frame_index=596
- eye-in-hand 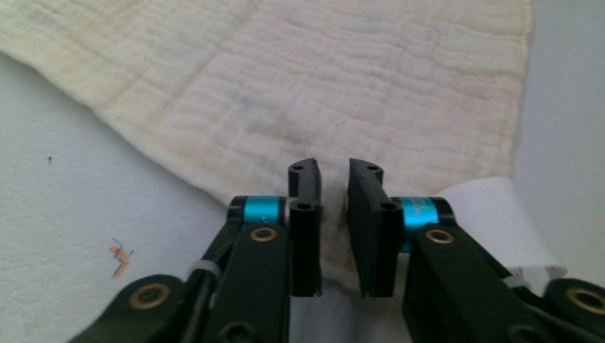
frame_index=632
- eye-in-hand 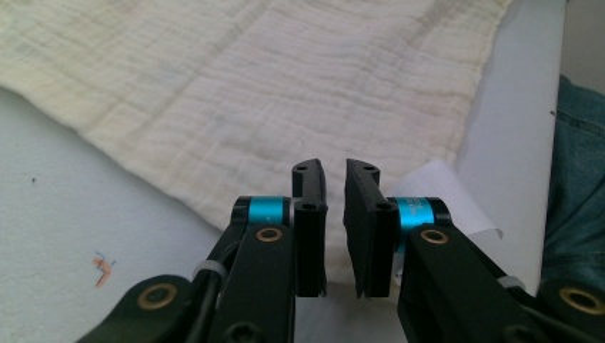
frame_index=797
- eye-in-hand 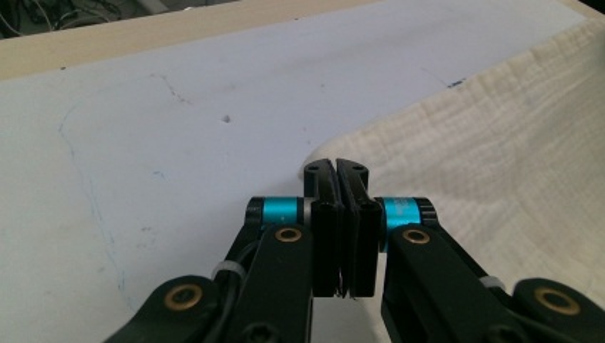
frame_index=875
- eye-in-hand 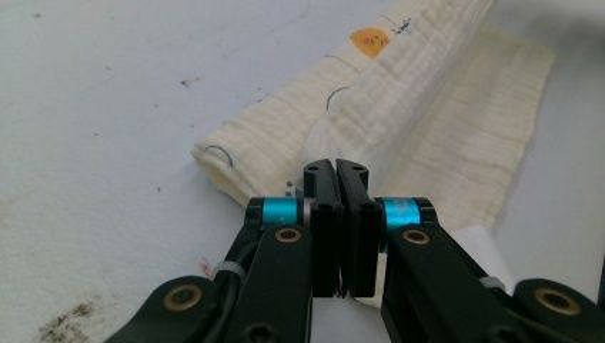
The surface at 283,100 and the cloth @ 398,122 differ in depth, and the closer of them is the cloth @ 398,122.
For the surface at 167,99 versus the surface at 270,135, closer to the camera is the surface at 270,135.
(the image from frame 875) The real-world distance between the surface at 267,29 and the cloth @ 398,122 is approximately sixteen centimetres.
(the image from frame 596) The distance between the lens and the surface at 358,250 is nine centimetres.
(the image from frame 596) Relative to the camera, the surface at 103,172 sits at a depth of twelve centimetres.
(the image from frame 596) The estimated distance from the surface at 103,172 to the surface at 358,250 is ten centimetres.
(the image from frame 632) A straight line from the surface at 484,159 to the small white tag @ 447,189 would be six centimetres long.
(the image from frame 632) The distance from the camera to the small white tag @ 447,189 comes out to eleven centimetres.
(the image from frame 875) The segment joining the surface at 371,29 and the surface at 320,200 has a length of twenty-four centimetres.
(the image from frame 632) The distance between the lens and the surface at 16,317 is ten centimetres.
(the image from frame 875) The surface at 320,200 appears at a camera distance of nine centimetres.
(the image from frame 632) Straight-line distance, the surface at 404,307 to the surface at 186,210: nine centimetres.
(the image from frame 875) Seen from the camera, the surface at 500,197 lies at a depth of eighteen centimetres.
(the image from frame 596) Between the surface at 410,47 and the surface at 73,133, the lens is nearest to the surface at 73,133.
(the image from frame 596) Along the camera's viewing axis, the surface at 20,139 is thirteen centimetres out.
